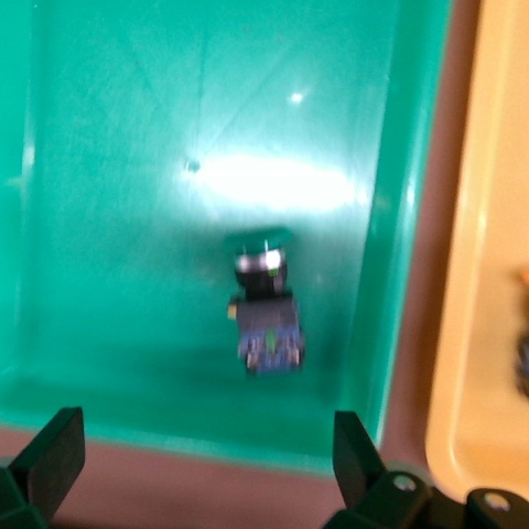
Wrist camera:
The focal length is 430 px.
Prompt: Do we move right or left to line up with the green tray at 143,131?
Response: left

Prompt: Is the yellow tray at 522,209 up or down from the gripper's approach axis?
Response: up

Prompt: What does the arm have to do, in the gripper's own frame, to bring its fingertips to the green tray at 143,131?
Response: 4.6 cm left; 12.9 cm up; 10.5 cm forward

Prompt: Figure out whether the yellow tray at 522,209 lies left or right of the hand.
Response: right

